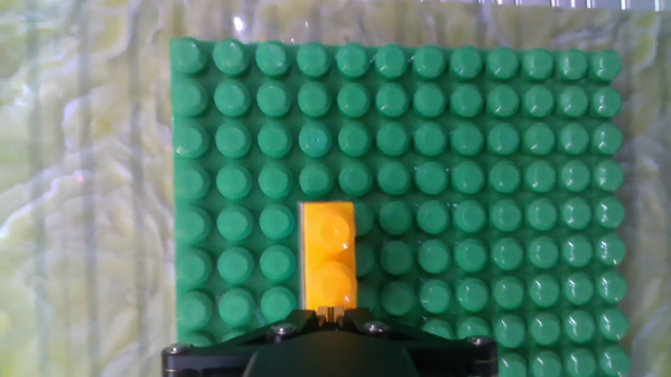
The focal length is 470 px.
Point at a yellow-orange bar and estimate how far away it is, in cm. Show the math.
Pixel: (327, 218)
Edge pixels: (302, 256), (355, 255)
Size in the image = sqrt((355 - 302)**2 + (256 - 255)**2) = 53 px
Real size ~ 3.2 cm
Depth = focal length * real size / size in the image = 470 * 3.2 / 53 = 28.4 cm
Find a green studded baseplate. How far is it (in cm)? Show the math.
Pixel: (462, 137)
Edge pixels: (176, 202), (623, 215)
Size in the image = sqrt((623 - 176)**2 + (215 - 202)**2) = 447 px
Real size ~ 37.3 cm
Depth = focal length * real size / size in the image = 470 * 37.3 / 447 = 39.2 cm
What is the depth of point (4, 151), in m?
0.392
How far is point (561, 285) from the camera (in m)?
0.404
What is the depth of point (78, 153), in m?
0.401
